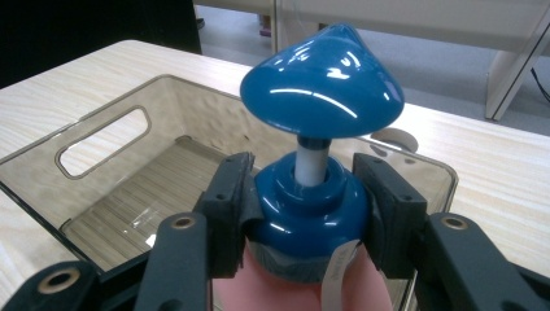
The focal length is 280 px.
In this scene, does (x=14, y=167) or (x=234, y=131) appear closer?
(x=14, y=167)

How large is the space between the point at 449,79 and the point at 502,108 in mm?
425

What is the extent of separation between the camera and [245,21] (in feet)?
8.458

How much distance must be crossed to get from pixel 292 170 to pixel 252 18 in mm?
2836

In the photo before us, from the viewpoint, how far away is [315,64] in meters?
0.063

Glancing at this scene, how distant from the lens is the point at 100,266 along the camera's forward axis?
21.2 cm

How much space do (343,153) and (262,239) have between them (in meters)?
0.154

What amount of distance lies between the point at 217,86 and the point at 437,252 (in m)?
0.394

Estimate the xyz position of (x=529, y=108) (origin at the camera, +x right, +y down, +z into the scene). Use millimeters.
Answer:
(1321, -244, 1448)

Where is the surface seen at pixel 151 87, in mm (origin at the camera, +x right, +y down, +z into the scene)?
(-117, -64, 266)

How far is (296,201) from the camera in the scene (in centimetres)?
7.5

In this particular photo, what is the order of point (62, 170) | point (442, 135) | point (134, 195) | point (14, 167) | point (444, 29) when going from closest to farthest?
point (14, 167)
point (62, 170)
point (134, 195)
point (442, 135)
point (444, 29)

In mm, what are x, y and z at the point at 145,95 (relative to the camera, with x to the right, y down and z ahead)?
(-121, -57, 264)

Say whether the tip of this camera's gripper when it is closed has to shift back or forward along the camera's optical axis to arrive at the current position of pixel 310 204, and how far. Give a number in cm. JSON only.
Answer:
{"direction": "back", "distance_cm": 3.8}

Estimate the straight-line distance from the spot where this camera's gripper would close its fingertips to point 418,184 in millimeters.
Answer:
117

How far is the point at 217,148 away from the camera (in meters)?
0.302

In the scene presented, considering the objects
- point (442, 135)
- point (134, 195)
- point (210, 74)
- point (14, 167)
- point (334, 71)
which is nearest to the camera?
point (334, 71)

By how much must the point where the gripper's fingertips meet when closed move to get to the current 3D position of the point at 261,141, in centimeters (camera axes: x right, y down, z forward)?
(-2.1, -1.9, 14.5)

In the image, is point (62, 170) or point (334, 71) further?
point (62, 170)

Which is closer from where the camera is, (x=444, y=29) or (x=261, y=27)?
(x=444, y=29)

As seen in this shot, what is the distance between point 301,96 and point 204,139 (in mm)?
262

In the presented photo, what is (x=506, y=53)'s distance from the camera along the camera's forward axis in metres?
1.422

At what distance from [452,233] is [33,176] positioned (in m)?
0.260

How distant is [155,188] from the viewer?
268 mm

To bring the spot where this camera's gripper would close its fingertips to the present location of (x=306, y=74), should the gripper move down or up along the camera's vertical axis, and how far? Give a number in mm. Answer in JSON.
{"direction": "up", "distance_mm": 24}

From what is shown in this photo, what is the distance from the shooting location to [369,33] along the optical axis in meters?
2.252

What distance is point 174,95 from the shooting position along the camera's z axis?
28.6 centimetres
